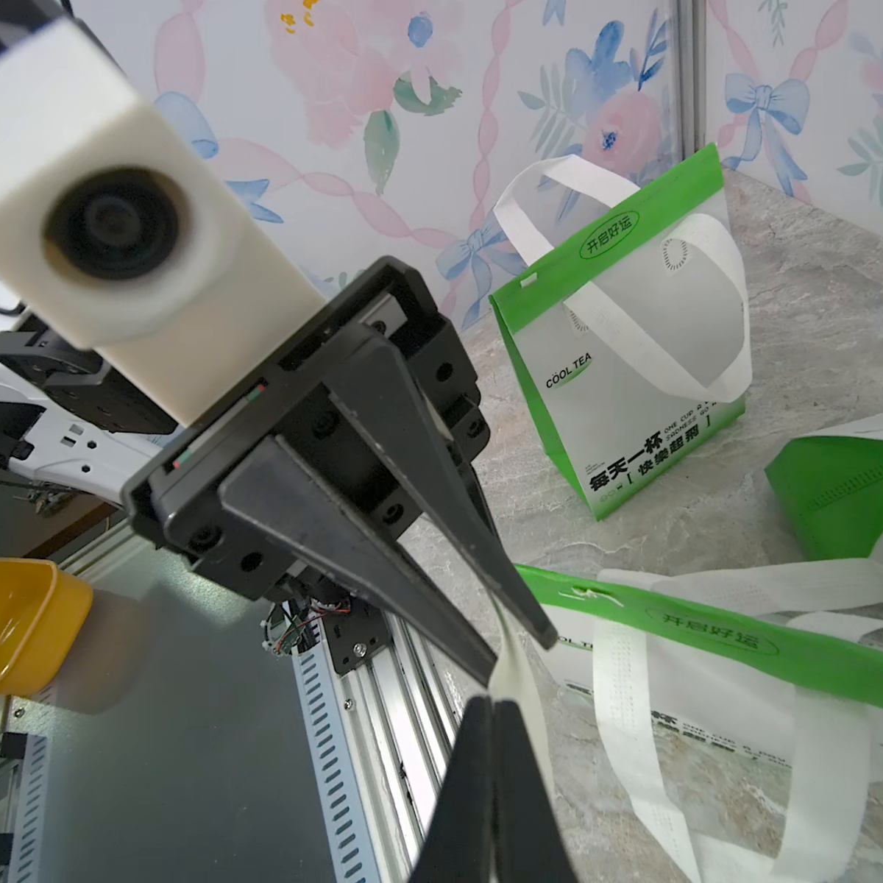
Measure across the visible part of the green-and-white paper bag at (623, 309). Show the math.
Actual size: about 28.6 cm
Edges: (590, 163), (660, 473)
Size in the image = sqrt((660 - 590)^2 + (473 - 163)^2) = 318 px
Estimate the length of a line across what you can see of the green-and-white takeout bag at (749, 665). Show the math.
Actual size: about 18.1 cm
Edges: (615, 773), (877, 564)
Size in the image = sqrt((877 - 615)^2 + (773 - 564)^2) = 335 px
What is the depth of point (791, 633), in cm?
19.2
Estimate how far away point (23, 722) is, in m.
0.636
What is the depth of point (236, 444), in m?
0.121
